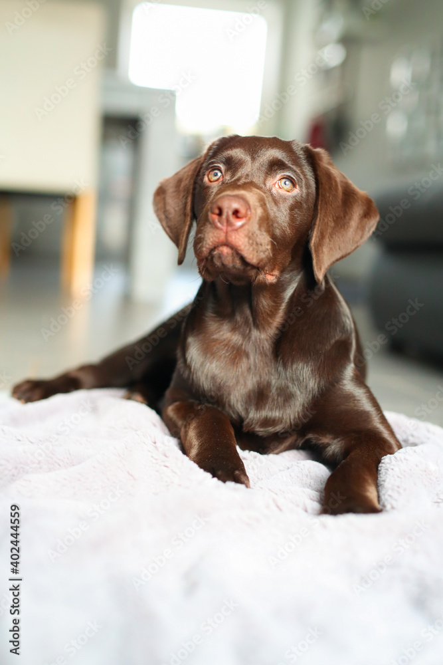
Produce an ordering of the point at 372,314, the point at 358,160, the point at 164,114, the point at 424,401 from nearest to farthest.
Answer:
the point at 424,401
the point at 372,314
the point at 164,114
the point at 358,160

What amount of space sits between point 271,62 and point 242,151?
37.5 feet

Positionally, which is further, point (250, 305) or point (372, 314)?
point (372, 314)

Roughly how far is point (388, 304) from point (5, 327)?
2389 mm

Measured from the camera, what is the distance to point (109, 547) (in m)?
1.03

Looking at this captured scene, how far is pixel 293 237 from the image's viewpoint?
153 centimetres

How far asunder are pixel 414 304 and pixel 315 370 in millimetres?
2008

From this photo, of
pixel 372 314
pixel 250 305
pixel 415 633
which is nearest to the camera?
pixel 415 633

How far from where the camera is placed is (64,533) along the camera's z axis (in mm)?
1050

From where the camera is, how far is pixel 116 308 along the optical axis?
16.1 feet

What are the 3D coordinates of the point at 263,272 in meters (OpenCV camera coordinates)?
(0.10, -0.15, 1.46)

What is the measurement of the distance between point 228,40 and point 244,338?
11.6m

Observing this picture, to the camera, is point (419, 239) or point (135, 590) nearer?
point (135, 590)

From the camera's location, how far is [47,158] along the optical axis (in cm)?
566

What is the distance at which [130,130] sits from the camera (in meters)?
6.54

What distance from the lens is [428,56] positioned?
21.4ft

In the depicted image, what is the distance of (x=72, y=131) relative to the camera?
5.68 metres

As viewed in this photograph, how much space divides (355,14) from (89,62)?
4.16 m

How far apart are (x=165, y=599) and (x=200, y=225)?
0.86 m

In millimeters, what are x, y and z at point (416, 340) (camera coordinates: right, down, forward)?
(1101, 47, 3330)

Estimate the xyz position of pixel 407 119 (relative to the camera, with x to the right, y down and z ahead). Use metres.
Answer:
(2.20, -2.52, 6.95)

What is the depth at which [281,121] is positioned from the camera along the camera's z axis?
11742 millimetres

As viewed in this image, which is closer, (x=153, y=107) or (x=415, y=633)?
(x=415, y=633)
